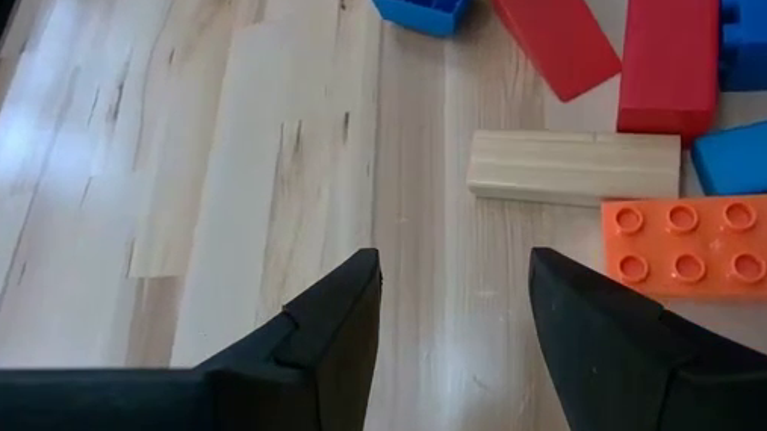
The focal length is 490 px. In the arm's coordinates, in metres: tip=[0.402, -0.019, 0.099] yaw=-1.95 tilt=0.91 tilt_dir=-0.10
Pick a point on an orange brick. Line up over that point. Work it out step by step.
Orange brick: pixel (720, 244)
Where the gripper would land: (514, 346)
Gap right in the picture ≈ 0.070 m
Gap up in the picture ≈ 0.021 m
Picture right, in the arm's axes = (cos(yaw), sin(yaw)) = (cos(-1.95), sin(-1.95)) = (-0.370, -0.929)
Picture up, in the arm's axes = (-sin(yaw), cos(yaw)) = (0.929, -0.370)
Move = gap right * picture right + gap up * picture up = 0.070 * (-0.370, -0.929) + 0.021 * (0.929, -0.370) = (-0.006, -0.073) m
Goal = tip + move = (0.402, -0.019) + (-0.006, -0.073) = (0.396, -0.092) m
Length of the move = sqrt((-0.006)^2 + (-0.073)^2) = 0.073 m
Lined up before moving (within 0.02 m)? 0.073 >= 0.02, so no
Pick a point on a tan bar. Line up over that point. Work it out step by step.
Tan bar: pixel (571, 167)
Where the gripper would land: (514, 346)
Gap right in the picture ≈ 0.031 m
Gap up in the picture ≈ 0.058 m
Picture right, in the arm's axes = (cos(yaw), sin(yaw)) = (cos(-1.95), sin(-1.95)) = (-0.370, -0.929)
Picture up, in the arm's axes = (-sin(yaw), cos(yaw)) = (0.929, -0.370)
Move = gap right * picture right + gap up * picture up = 0.031 * (-0.370, -0.929) + 0.058 * (0.929, -0.370) = (0.042, -0.050) m
Goal = tip + move = (0.402, -0.019) + (0.042, -0.050) = (0.444, -0.069) m
Length of the move = sqrt(0.042^2 + (-0.050)^2) = 0.065 m
Lined up before moving (within 0.02 m)? 0.065 >= 0.02, so no
